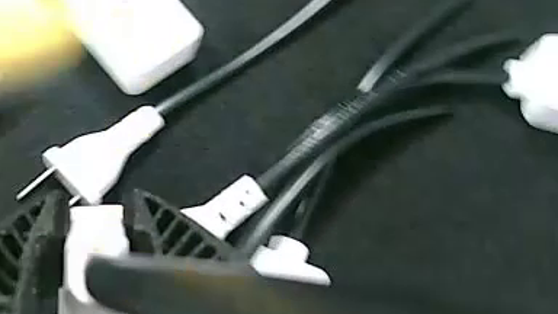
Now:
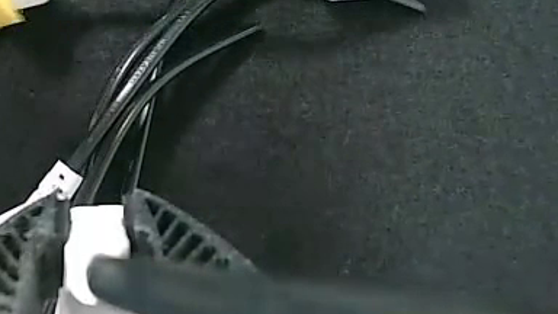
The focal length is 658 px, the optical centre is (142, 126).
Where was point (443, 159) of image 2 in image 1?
out of view
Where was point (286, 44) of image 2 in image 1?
[476, 131]
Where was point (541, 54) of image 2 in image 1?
out of view
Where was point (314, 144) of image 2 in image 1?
[481, 235]
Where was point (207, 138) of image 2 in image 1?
[379, 197]
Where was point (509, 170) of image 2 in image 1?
out of view
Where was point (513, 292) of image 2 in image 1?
out of view
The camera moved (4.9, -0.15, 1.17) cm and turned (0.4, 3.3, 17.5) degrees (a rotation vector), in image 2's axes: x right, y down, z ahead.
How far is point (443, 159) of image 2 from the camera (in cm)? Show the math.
Same point in image 1: out of view, so can't triangulate
Estimated depth ≈ 20.7 cm
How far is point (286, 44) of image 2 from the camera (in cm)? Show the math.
Same point in image 1: (476, 131)
Lens distortion: small
Without the rotation = (476, 131) rotated by (-0.4, -3.3, -17.5) degrees = (417, 43)
Shift in x = 417 − 286 = 131 px
Pixels from centre = 417 − 142 = 275 px
Depth = (focal length × move right − pixels from centre × move ahead) / shift = (658 × 4.9 − 275 × 1.17) / 131 = (3224.2 − 321.75) / 131 = 2902.45 / 131 = 22.2 cm
